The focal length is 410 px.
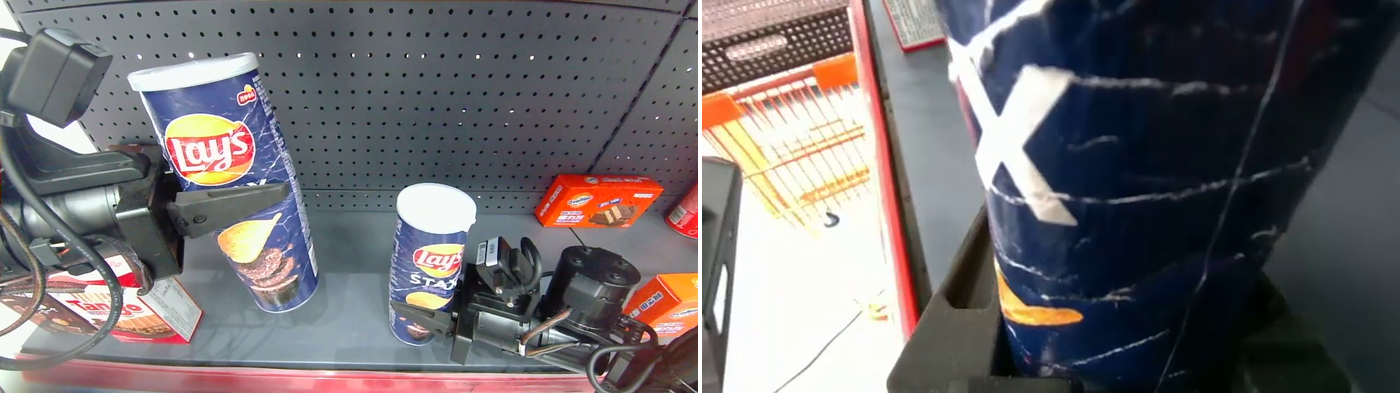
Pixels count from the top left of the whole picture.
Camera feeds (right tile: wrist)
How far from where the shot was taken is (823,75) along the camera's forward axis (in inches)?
25.95

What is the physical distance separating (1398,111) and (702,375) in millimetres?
514

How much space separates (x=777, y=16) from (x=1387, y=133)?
0.754 meters

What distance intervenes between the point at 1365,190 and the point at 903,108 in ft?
1.002

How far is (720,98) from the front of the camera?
609 millimetres

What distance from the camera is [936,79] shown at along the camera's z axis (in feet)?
1.103

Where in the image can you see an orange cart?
[784, 113]

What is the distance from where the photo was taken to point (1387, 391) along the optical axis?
0.491 feet

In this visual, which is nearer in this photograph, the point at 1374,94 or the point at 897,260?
the point at 897,260

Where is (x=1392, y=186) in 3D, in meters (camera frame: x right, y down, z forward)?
(0.192, -0.006, 0.218)

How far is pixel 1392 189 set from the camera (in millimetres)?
217

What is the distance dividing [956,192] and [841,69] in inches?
21.82

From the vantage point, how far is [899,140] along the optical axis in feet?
0.904

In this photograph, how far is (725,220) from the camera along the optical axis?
397mm

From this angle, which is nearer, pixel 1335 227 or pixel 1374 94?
pixel 1335 227

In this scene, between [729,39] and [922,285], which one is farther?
[729,39]

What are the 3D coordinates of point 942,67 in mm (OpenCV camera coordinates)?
(-92, -109, 347)

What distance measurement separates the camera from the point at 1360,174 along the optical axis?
227 millimetres
